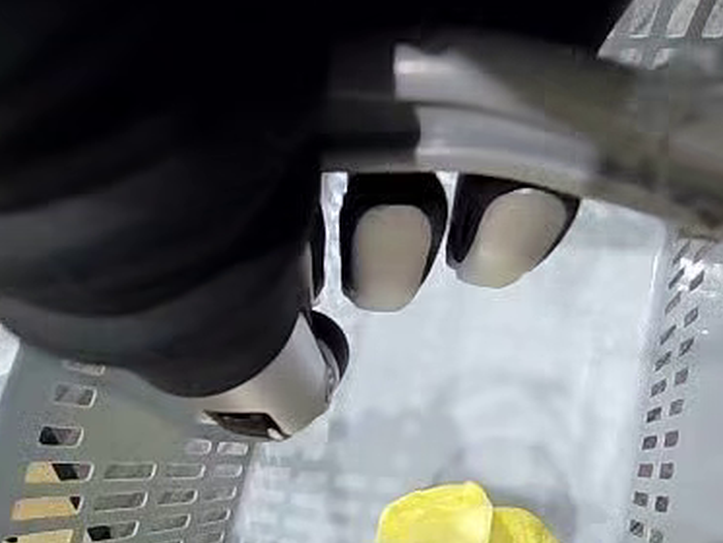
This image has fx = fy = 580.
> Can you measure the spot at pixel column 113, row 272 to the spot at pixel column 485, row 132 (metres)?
0.045 m
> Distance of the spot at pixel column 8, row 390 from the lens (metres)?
0.188 m
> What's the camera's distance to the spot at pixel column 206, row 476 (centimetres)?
31.4 cm
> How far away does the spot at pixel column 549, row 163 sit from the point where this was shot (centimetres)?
7.4 cm
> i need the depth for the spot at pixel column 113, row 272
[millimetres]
57 mm
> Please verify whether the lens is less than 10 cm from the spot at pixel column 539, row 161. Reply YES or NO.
YES
